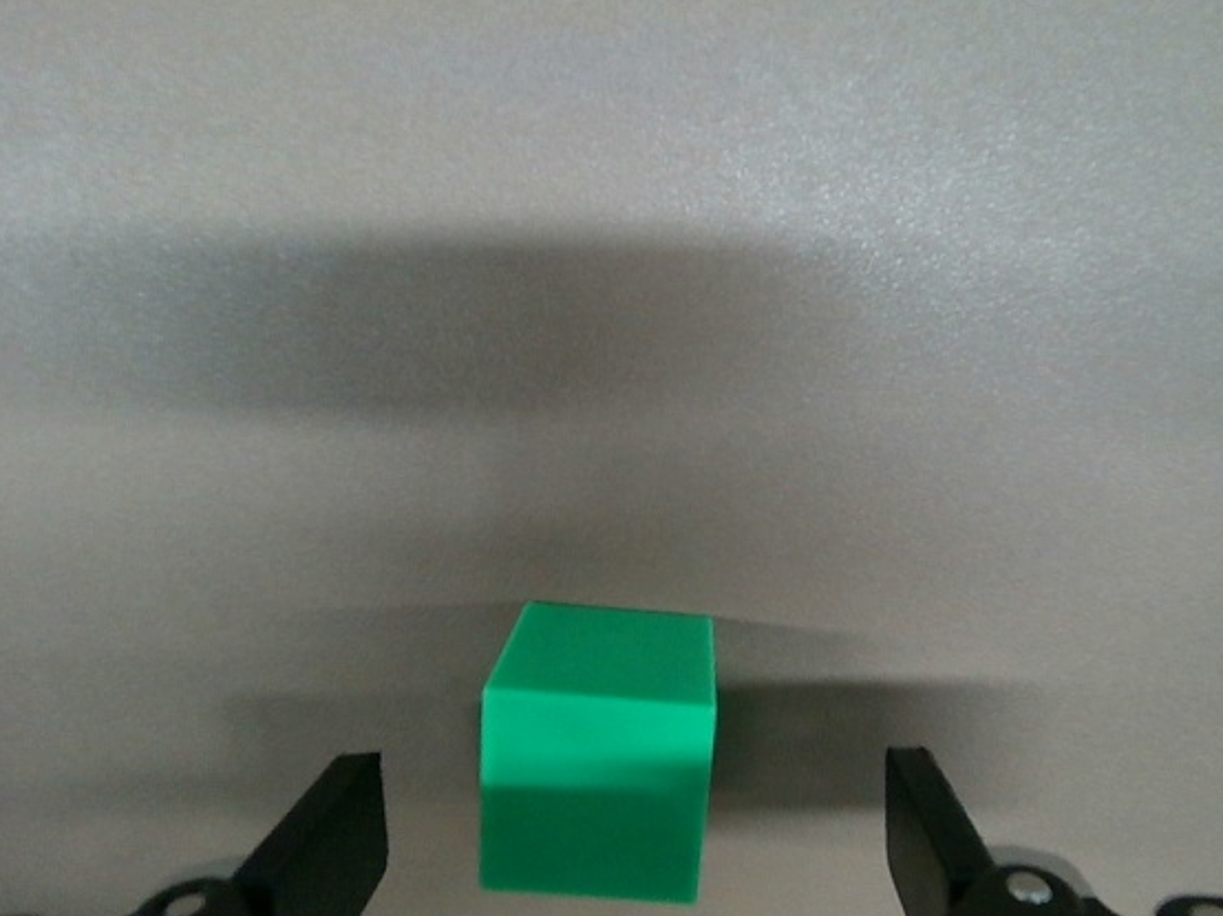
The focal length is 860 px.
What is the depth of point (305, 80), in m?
0.135
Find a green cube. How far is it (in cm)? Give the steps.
Position in the image: (601, 694)
Endpoints: (585, 894), (606, 610)
Size in the image = sqrt((606 - 585)^2 + (894 - 610)^2) = 285 px
Actual size: about 4.5 cm
Distance from the camera = focal length * actual size / size in the image = 860 * 4.5 / 285 = 13.6 cm
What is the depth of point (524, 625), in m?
0.146
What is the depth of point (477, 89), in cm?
13.5
